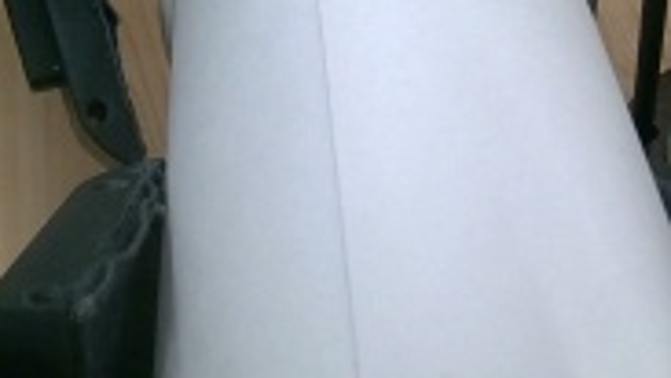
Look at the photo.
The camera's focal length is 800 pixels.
The distance between the camera and the cup at (423, 192) comes out to 7cm.
The camera's distance to the spot at (669, 144) is greater than its distance to the spot at (295, 89) by 17cm.
The actual distance between the spot at (636, 372) and the cup at (423, 192) is close to 2cm.
Taking depth into account, the spot at (383, 38) and the spot at (185, 229) are 3cm apart.
Measured from the camera, the spot at (185, 229) is 8cm away.
